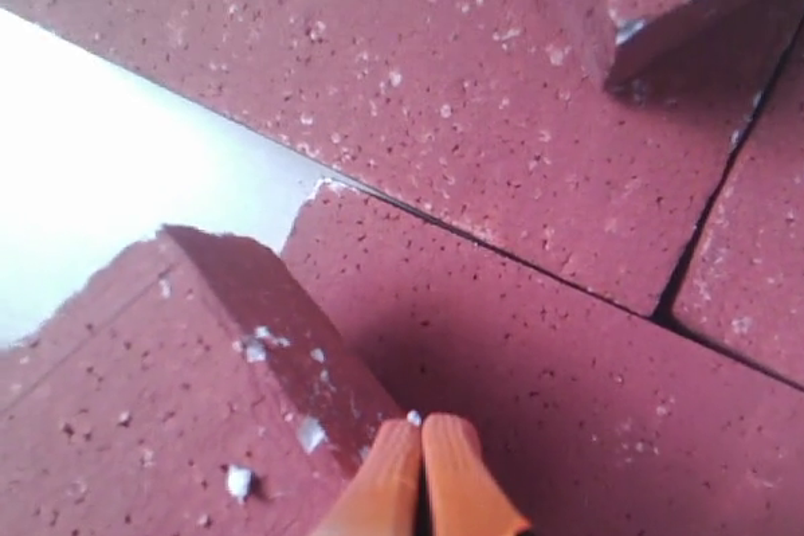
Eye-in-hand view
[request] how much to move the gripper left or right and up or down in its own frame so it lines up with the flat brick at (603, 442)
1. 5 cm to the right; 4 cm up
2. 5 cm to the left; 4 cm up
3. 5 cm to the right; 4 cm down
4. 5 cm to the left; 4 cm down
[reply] 3
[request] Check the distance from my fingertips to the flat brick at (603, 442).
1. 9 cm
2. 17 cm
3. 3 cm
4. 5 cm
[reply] 1
